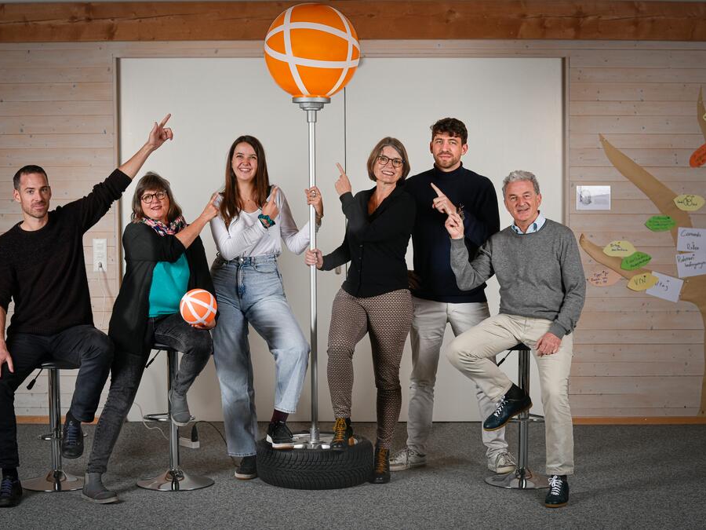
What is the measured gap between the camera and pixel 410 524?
3.07m

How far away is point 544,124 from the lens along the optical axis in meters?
4.84

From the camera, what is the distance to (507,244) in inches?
140

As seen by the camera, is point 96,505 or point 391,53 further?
point 391,53

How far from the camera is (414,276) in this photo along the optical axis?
3.81 m

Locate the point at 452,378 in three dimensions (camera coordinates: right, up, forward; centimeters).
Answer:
(59, -67, 489)

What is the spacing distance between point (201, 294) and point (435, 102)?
2155 mm

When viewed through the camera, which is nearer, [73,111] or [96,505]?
[96,505]

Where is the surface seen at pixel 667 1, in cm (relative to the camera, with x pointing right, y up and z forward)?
(184, 154, 479)

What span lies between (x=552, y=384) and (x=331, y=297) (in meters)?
1.84

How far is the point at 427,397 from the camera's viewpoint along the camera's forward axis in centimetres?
383

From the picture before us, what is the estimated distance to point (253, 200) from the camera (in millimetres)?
3710

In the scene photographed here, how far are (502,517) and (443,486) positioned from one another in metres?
0.44

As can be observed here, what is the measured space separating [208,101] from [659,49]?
105 inches

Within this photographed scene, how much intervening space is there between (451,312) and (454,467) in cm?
74

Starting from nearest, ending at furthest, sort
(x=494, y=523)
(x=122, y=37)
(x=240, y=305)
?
(x=494, y=523), (x=240, y=305), (x=122, y=37)

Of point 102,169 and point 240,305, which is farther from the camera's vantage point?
point 102,169

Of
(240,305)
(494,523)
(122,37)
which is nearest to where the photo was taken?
(494,523)

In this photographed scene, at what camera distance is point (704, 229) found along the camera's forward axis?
15.8ft

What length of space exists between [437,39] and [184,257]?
84.0 inches

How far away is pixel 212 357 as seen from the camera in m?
5.06

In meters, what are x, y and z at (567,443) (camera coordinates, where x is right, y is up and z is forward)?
(0.86, -0.72, 3.31)

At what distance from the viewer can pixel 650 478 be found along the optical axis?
12.0 feet
